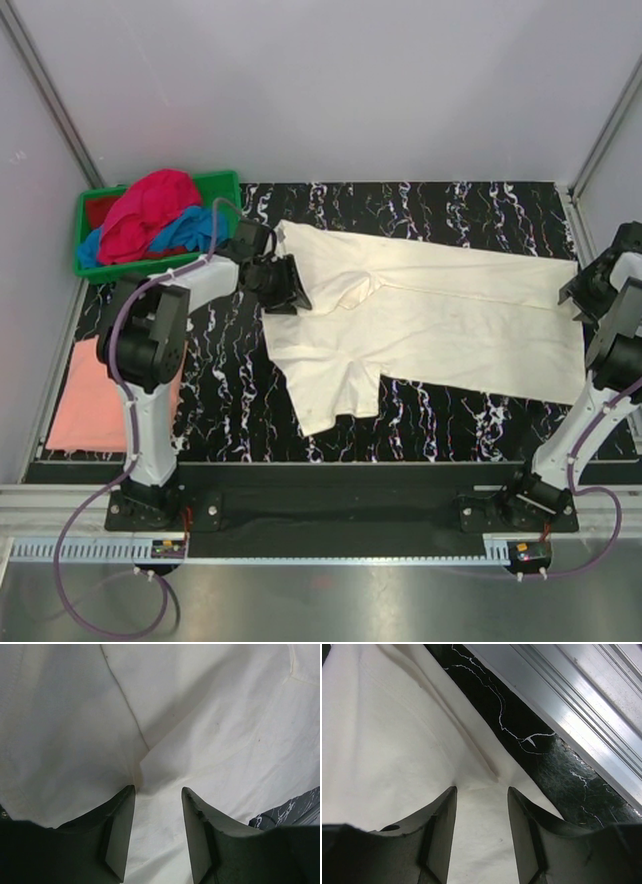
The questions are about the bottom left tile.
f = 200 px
Measured sideways from the fingers, the position of the cream cloth at pixel [200, 719] is 0.03 m to the right.
Counting only the direction the gripper points, the cream cloth at pixel [200, 719] is ahead of the jaw tips by 0.04 m.
